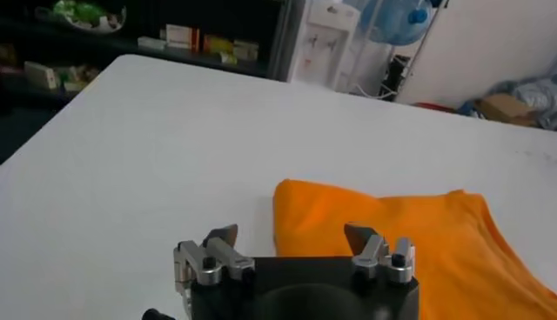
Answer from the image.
How far does the shirt @ (x=418, y=235) lie from the point of view of this shot?
Looks like 11.8 inches.
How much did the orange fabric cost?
Can't tell from the photo.
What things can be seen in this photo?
A white table, an orange cloth item, a black and silver gripper, a water dispenser with a blue bottle, and dark shelves holding small boxes.
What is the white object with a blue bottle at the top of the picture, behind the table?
A water dispenser.
